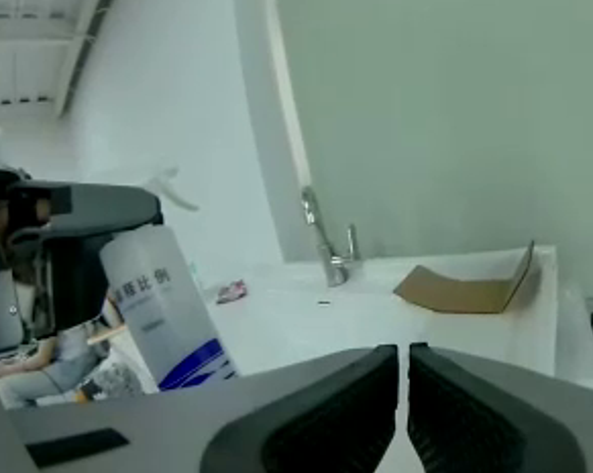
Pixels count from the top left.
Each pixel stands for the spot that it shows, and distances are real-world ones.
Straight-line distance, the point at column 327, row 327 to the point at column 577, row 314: 23.2 in.
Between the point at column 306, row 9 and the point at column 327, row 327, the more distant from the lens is the point at column 306, row 9.
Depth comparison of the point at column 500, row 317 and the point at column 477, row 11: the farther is the point at column 477, row 11.
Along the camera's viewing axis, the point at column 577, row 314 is 20.6 in out.
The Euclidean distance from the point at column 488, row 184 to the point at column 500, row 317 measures 15.9 in.
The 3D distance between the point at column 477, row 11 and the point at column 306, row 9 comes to 23.3 in.
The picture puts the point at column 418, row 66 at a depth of 27.5 in.
